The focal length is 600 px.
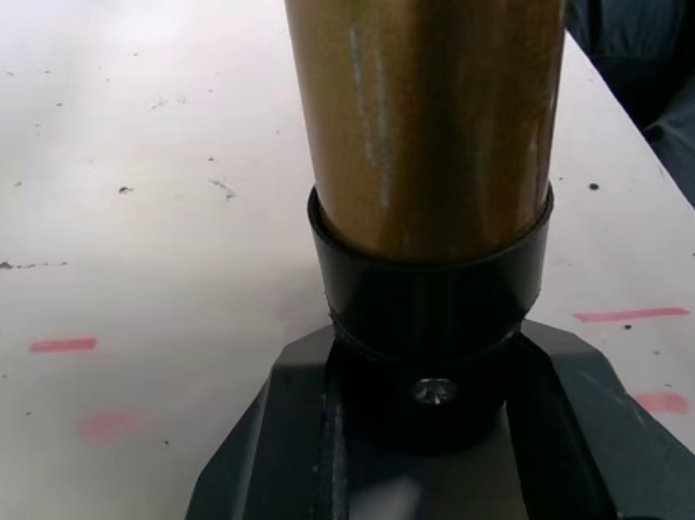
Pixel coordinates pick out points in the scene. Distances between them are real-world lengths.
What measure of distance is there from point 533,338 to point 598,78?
0.428ft

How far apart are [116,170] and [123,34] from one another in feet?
0.24

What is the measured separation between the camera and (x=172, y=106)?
163 millimetres

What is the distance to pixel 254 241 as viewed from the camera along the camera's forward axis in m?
0.13

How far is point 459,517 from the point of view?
8.5 centimetres

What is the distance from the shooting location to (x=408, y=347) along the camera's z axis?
0.07m

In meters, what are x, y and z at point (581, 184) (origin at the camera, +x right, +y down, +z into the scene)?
(0.056, -0.018, 0.142)

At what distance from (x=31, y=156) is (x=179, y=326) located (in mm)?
72

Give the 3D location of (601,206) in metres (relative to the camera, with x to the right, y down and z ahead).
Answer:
(0.058, -0.012, 0.136)

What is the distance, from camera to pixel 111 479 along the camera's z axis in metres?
0.09

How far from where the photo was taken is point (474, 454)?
9.2cm

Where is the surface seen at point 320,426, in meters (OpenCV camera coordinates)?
(-0.003, 0.018, 0.065)

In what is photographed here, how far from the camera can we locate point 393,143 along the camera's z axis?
0.06 metres

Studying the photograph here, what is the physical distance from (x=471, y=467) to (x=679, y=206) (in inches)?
3.42

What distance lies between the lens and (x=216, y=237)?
0.415 feet

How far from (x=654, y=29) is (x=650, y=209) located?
591mm

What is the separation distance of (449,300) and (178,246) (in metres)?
0.07

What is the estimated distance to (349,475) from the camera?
8.9 centimetres

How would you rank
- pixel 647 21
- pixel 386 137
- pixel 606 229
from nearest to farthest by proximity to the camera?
pixel 386 137
pixel 606 229
pixel 647 21

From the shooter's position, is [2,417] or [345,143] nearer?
[345,143]

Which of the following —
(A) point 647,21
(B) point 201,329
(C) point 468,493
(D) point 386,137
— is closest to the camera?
(D) point 386,137

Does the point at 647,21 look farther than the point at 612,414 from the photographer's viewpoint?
Yes
